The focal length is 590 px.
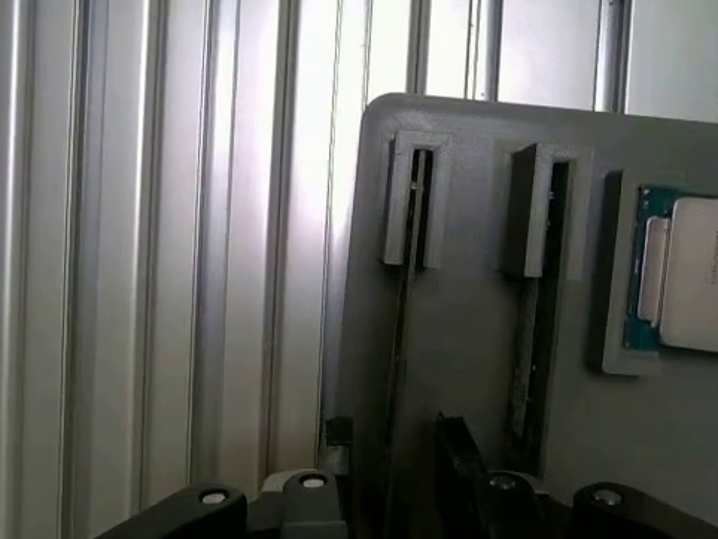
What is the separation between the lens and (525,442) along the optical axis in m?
0.163

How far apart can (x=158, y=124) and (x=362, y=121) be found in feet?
0.208

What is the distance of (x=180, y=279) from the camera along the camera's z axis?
0.181 m

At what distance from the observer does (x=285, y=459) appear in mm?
183

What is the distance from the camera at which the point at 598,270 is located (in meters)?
0.174

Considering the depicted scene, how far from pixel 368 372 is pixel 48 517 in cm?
11.3

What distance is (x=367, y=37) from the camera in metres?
0.180

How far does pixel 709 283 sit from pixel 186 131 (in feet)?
0.516

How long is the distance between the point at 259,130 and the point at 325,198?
0.029 meters

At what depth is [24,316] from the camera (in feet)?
0.593

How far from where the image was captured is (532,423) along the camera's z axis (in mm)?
160

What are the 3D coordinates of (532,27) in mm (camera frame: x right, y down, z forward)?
(53, -74, 178)

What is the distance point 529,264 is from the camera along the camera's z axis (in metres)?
0.152

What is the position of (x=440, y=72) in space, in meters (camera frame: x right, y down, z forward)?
(0.025, -0.060, 0.179)

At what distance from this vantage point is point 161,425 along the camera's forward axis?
183 mm

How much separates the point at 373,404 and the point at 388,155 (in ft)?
0.242

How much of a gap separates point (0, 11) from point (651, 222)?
0.203 meters

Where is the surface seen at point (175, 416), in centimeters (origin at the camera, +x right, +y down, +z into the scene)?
(-5.8, 4.6, 18.3)
